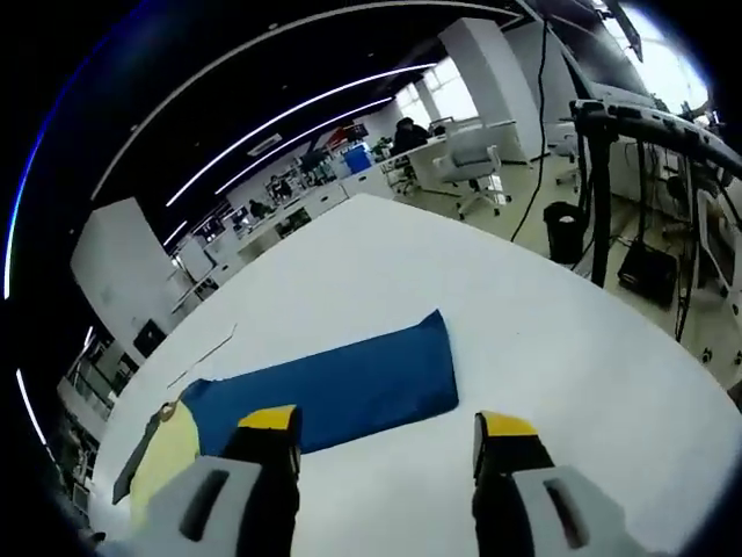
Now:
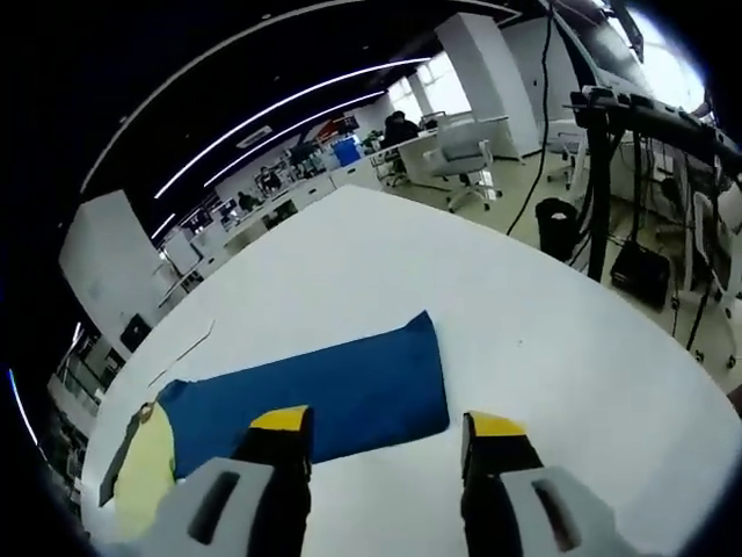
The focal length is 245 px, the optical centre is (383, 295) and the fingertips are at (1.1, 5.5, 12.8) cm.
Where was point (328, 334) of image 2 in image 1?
[345, 334]
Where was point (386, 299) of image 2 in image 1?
[399, 302]
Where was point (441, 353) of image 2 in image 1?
[451, 346]
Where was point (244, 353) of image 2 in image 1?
[266, 353]
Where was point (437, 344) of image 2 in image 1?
[448, 338]
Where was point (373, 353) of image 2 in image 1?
[387, 349]
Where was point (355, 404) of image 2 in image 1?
[370, 394]
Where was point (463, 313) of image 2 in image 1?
[470, 312]
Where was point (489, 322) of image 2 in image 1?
[494, 319]
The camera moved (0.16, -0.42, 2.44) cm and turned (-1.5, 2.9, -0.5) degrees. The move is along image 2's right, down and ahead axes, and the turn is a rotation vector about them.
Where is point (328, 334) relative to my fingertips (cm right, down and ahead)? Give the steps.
In image 1: (345, 334)
Lens distortion: small
With the camera's turn undone = (345, 334) rotated by (1.5, -2.9, 0.5) degrees = (332, 327)
Parallax in y = 327 - 334 = -7 px, too small to triangulate
Estimated depth ≈ 24.7 cm
Right of the camera ≈ -5.7 cm
Down from the camera ≈ 4.1 cm
From the fingertips = (right, down, depth) - fingertips = (-5.7, 4.1, 24.7) - (1.1, 5.5, 12.8) = (-6.8, -1.4, 11.9) cm
Between the fingers? no
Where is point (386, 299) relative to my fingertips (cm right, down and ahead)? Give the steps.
In image 1: (399, 302)
Lens distortion: small
With the camera's turn undone = (399, 302) rotated by (1.5, -2.9, 0.5) degrees = (387, 296)
Parallax in y = 296 - 299 = -3 px, too small to triangulate
Estimated depth ≈ 25.3 cm
Right of the camera = (x - centre x) · depth / focal length = (386 - 383) · 25.3 / 245 = 0.3 cm
Down from the camera = (y - centre y) · depth / focal length = (299 - 295) · 25.3 / 245 = 0.4 cm
From the fingertips = (right, down, depth) - fingertips = (0.3, 0.4, 25.3) - (1.1, 5.5, 12.8) = (-0.8, -5.1, 12.5) cm
Between the fingers? no
